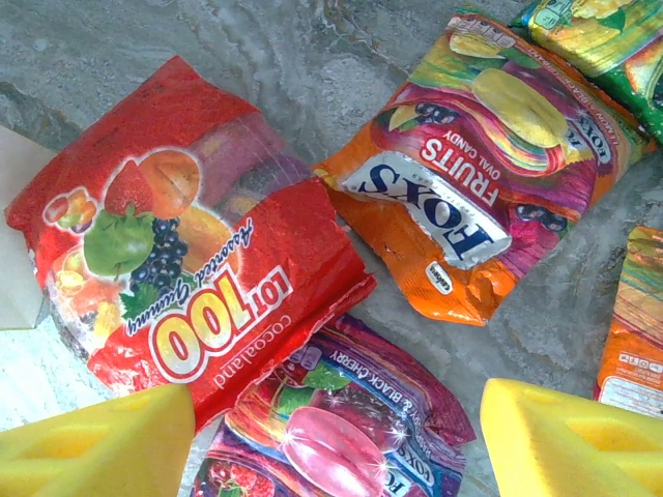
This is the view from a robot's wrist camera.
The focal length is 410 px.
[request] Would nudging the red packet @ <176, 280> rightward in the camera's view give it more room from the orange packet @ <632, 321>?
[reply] no
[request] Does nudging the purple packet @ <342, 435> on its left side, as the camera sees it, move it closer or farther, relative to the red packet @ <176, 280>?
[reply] farther
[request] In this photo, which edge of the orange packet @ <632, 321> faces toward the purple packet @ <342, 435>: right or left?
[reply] left
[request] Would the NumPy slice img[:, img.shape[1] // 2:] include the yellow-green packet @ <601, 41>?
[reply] yes
